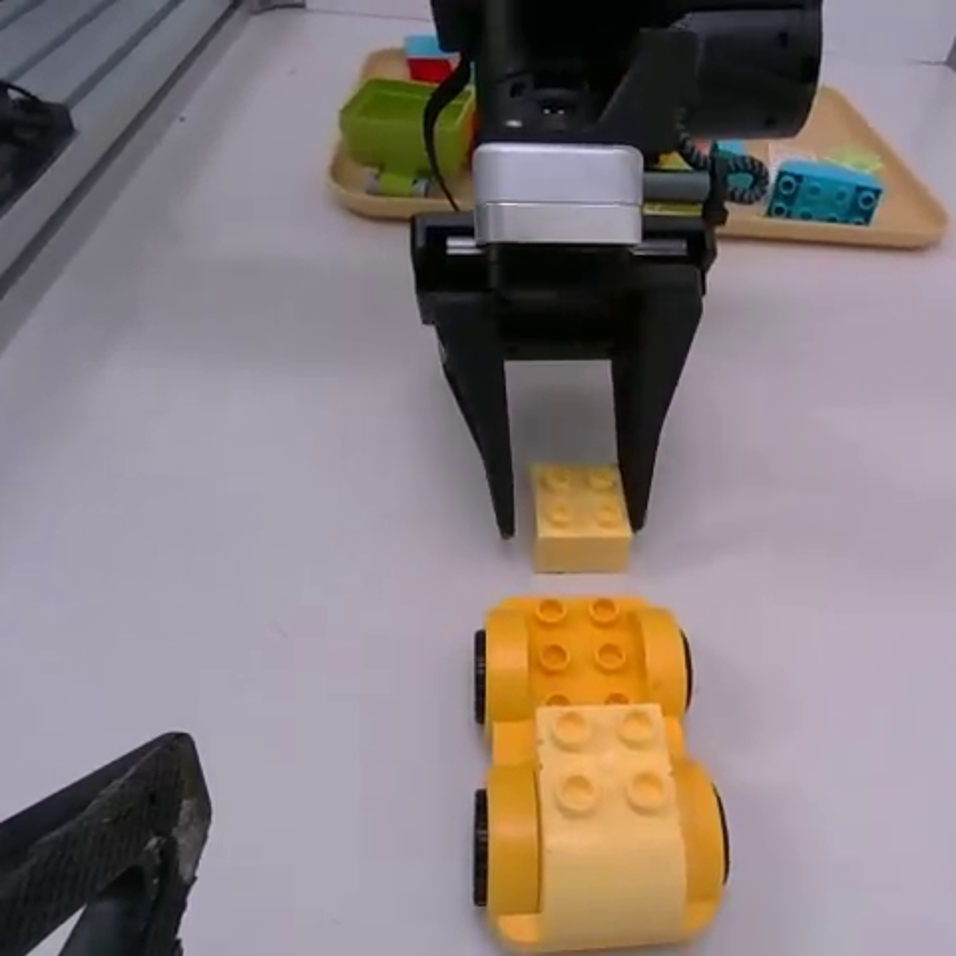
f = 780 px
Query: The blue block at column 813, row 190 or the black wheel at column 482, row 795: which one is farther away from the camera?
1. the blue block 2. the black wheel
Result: 1.
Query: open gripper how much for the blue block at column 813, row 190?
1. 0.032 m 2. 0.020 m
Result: 1.
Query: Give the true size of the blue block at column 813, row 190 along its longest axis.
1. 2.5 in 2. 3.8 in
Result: 1.
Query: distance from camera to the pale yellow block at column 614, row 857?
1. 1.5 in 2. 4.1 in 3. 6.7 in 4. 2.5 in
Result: 3.
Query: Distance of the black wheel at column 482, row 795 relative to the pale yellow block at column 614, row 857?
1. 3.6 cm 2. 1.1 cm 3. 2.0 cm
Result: 1.
